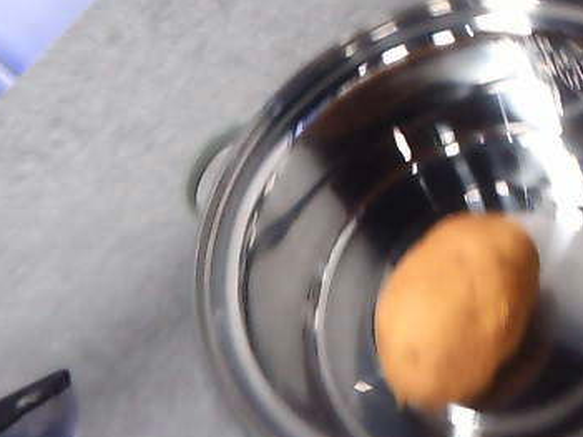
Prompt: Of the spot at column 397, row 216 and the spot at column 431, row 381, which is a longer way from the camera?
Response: spot at column 397, row 216

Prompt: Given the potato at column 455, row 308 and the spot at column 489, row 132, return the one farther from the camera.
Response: spot at column 489, row 132

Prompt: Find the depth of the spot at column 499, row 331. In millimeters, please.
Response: 313

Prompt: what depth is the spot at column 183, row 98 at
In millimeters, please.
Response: 627

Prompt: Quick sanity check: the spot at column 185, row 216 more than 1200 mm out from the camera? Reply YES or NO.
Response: NO.

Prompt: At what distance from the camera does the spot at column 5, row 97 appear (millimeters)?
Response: 740

